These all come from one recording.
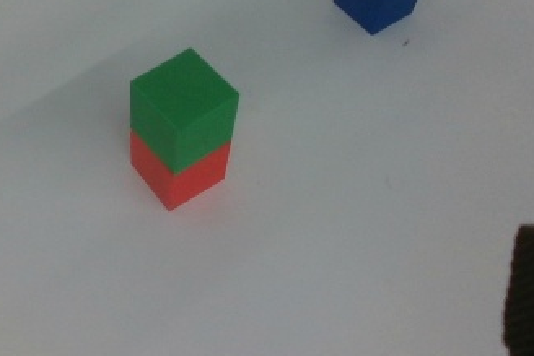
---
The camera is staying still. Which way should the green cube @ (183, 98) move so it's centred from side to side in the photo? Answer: right
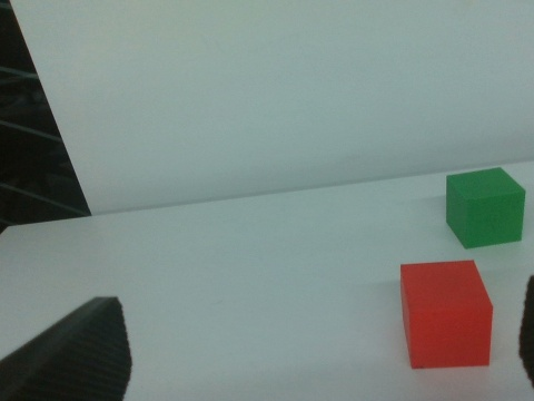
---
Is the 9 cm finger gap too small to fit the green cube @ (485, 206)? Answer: no
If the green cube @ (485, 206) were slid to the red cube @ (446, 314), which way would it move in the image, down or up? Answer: down
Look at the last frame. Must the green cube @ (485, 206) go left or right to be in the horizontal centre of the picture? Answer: left
